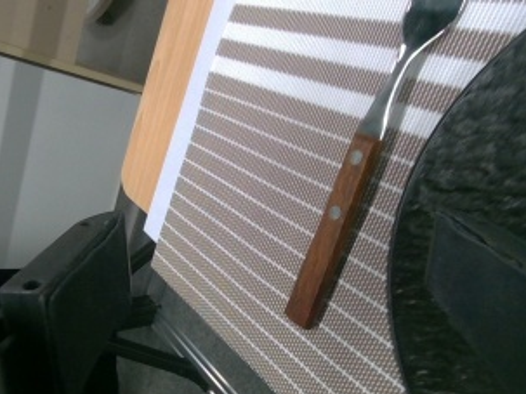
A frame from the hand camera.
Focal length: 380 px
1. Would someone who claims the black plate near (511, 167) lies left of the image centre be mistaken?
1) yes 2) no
1
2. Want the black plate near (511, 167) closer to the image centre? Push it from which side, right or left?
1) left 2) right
2
